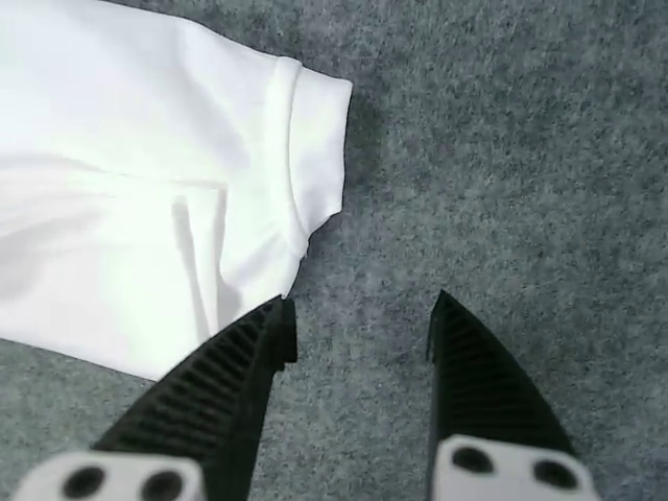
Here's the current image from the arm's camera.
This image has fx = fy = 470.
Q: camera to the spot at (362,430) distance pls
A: around 226 mm
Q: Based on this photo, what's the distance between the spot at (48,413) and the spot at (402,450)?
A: around 167 mm
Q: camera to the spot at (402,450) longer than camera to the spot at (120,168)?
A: yes
